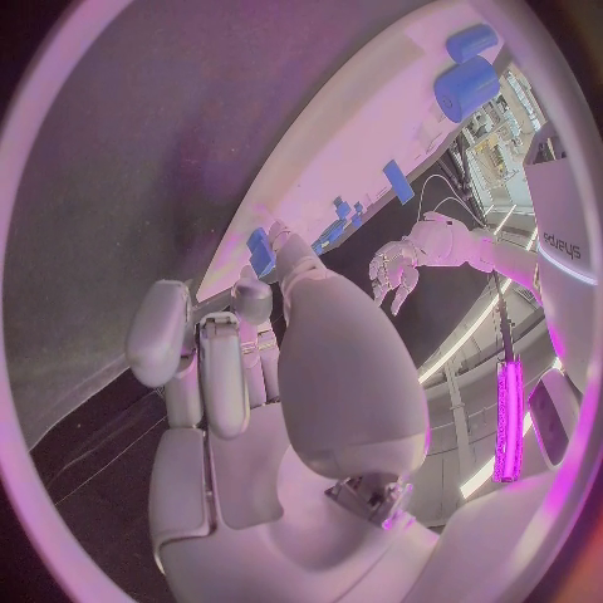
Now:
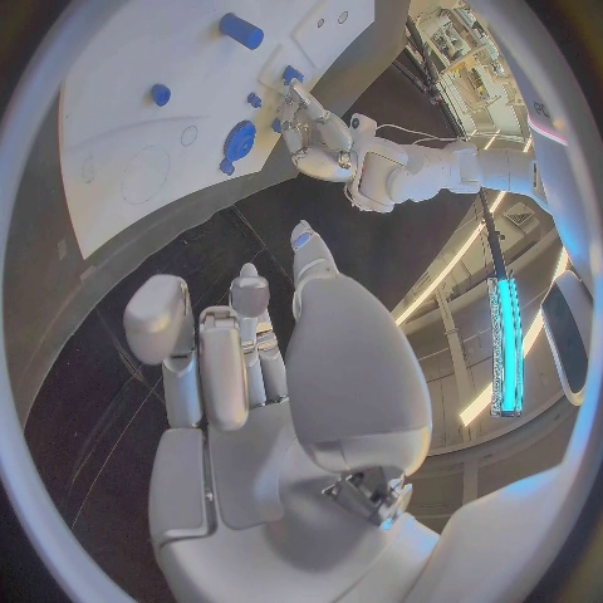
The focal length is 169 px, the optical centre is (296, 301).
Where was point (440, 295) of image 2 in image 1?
[449, 369]
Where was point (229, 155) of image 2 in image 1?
[323, 241]
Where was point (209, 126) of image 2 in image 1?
[325, 220]
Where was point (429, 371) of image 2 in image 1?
[431, 444]
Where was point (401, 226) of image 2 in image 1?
[422, 305]
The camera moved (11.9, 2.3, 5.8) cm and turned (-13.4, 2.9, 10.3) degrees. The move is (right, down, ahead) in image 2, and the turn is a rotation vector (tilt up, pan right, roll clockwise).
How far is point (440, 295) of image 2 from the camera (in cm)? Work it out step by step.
Match in image 1: (449, 369)
Lens distortion: too large to triangulate
Depth by eye ≈ 197.5 cm
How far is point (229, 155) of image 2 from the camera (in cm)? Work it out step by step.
Match in image 1: (323, 241)
Lens distortion: too large to triangulate
Depth by eye ≈ 21.7 cm
